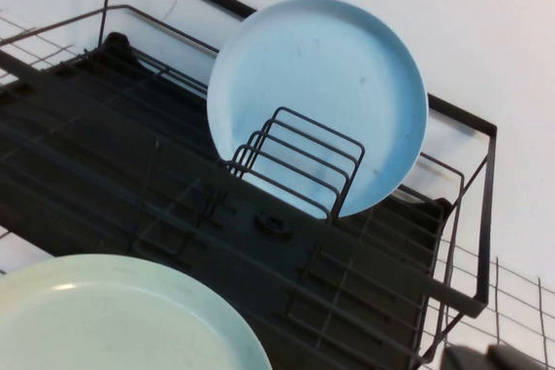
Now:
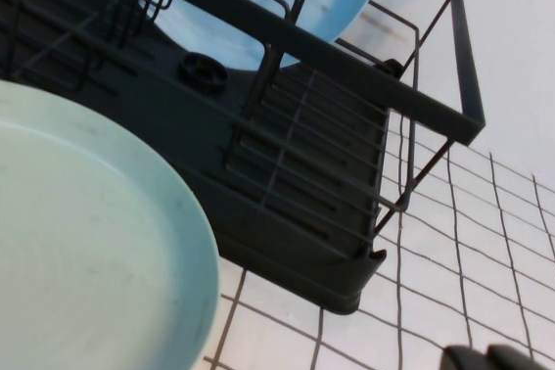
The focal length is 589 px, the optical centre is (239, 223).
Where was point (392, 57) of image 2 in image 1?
[442, 196]
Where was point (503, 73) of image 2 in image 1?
[545, 213]
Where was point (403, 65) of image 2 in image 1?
[452, 204]
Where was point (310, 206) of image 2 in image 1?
[360, 341]
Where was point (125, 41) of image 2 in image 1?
[214, 198]
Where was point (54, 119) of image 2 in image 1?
[161, 283]
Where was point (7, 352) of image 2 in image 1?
out of view
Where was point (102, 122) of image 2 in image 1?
[195, 285]
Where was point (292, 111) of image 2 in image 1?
[349, 251]
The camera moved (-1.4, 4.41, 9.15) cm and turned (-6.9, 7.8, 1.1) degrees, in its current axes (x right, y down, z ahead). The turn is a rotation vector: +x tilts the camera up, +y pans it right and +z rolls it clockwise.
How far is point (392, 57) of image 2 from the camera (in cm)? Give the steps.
In image 1: (442, 196)
Lens distortion: small
Without the rotation = (442, 196) rotated by (6.9, -7.8, -1.1) degrees = (357, 123)
Shift in y = 123 - 57 = 66 px
Pixels from centre = 123 - 223 = -100 px
Depth = (focal length * move down - pixels from centre * move ahead) / shift = (589 * 4.41 - (-100) * 9.15) / 66 = (2597.49 - (-915)) / 66 = 3512.49 / 66 = 53.2 cm
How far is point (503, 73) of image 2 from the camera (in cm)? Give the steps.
In image 1: (545, 213)
Lens distortion: small
Without the rotation = (545, 213) rotated by (6.9, -7.8, -1.1) degrees = (451, 139)
Shift in y = 139 - 73 = 66 px
Pixels from centre = 139 - 223 = -84 px
Depth = (focal length * move down - pixels from centre * move ahead) / shift = (589 * 4.41 - (-84) * 9.15) / 66 = (2597.49 - (-768.6)) / 66 = 3366.09 / 66 = 51.0 cm
